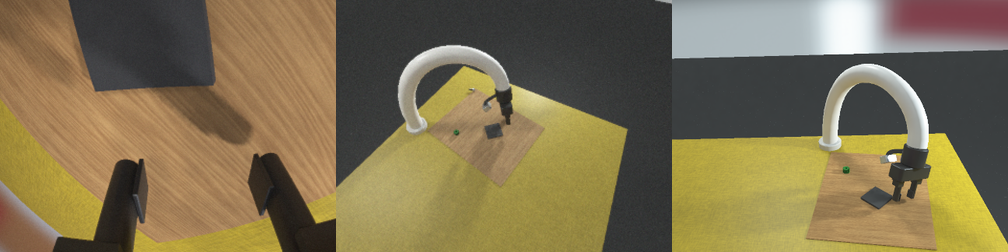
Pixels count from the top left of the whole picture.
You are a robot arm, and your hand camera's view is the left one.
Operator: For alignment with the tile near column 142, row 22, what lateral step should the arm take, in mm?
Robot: 26 millimetres left or so.
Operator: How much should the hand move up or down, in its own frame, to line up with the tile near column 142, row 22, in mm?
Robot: Nudge it 71 millimetres up.
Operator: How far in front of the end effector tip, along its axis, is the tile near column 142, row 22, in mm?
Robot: Looks like 22 millimetres.
